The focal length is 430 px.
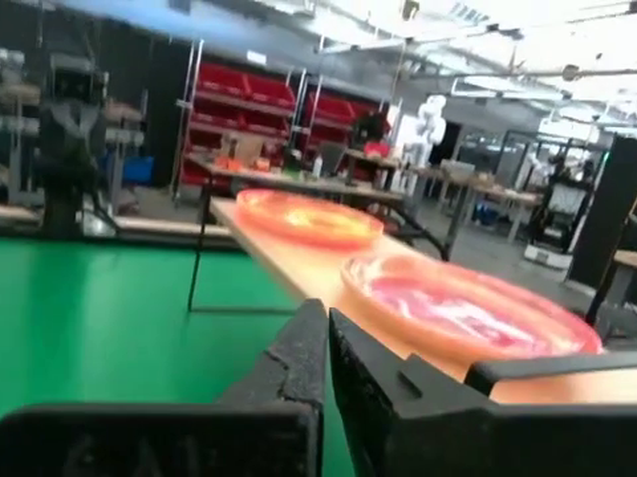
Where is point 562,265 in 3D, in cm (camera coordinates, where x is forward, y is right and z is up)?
(515.9, 276.1, -31.2)

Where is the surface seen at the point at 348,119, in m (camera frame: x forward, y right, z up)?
(4.924, 0.321, 1.347)

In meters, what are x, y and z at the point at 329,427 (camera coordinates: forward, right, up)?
(0.380, 0.009, -0.167)

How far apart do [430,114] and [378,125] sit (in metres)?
1.290

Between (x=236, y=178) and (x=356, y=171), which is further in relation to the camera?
(x=356, y=171)

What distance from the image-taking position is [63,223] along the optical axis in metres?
0.632

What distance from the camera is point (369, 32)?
5001mm

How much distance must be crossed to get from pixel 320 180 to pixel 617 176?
8.183 feet

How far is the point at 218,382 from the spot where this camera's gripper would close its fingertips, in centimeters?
32.6

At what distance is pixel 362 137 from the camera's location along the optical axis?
4758 mm

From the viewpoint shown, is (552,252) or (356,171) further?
(552,252)

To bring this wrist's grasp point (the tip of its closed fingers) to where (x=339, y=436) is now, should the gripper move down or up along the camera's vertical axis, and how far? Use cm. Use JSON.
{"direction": "down", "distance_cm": 15.2}

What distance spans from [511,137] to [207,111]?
12.052 feet

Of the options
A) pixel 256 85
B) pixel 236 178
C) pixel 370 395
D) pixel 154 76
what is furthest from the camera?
pixel 256 85

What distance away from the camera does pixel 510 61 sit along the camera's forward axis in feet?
16.916

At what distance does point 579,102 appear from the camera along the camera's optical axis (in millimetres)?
5206

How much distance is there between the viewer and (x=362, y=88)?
507.2 cm

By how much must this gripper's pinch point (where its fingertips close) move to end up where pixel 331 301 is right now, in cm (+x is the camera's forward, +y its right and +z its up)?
(15.1, 0.7, -1.9)

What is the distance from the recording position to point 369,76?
201.81 inches

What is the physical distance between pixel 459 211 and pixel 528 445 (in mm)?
4183

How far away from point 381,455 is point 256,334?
459mm

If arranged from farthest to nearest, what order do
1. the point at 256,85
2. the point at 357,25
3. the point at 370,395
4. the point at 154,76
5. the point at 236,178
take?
the point at 357,25 > the point at 256,85 > the point at 154,76 > the point at 236,178 > the point at 370,395

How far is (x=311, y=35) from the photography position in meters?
4.913

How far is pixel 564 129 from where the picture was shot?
5269mm

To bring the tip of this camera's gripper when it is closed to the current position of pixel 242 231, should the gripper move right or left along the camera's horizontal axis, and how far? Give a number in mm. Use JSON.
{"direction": "left", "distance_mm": 70}

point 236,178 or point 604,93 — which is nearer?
point 236,178

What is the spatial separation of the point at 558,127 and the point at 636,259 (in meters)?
3.657
